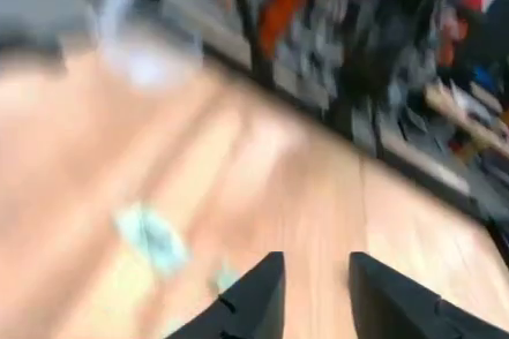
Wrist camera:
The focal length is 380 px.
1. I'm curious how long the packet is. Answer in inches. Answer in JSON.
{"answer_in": 2.5}
